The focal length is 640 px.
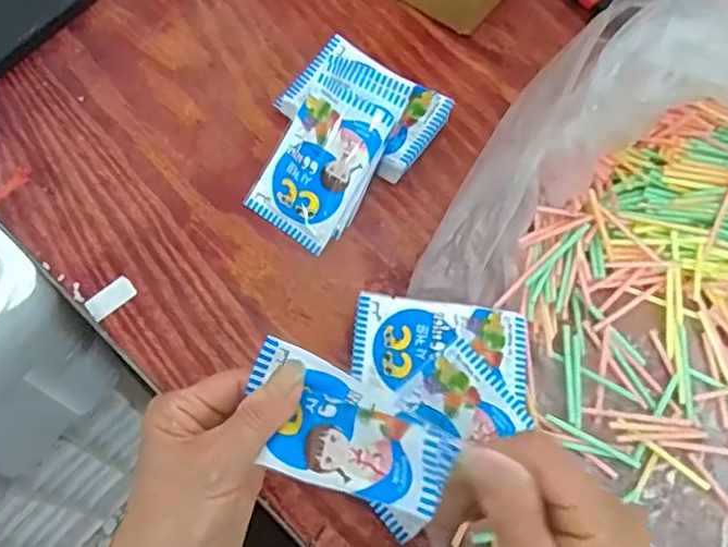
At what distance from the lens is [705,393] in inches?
16.30

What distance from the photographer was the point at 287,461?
285mm

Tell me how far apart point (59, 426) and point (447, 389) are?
0.364 m

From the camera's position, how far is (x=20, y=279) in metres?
0.399

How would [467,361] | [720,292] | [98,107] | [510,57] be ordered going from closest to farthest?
[467,361] < [720,292] < [98,107] < [510,57]

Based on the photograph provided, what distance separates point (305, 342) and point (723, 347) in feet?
0.881

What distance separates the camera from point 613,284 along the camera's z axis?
435 millimetres

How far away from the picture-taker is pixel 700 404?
41.1 cm

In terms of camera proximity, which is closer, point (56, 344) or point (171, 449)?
point (171, 449)

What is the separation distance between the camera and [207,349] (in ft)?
1.337

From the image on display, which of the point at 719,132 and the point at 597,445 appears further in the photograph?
the point at 719,132

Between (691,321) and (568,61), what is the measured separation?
0.611 feet

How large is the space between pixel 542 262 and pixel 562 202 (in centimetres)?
4.6

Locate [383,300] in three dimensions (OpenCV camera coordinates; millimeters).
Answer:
(12, 17, 406)

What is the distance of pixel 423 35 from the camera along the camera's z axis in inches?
20.84

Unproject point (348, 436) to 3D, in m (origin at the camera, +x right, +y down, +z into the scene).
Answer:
(-0.007, 0.071, 0.278)

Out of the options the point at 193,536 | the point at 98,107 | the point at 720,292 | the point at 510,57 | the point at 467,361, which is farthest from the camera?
the point at 510,57

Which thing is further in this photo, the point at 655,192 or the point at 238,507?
the point at 655,192

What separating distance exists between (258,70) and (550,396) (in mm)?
322

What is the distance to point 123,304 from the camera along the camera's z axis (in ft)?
1.362

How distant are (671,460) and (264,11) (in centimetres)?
44.4

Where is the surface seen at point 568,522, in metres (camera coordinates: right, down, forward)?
(0.078, 0.095, 0.250)

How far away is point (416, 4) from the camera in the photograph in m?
0.537
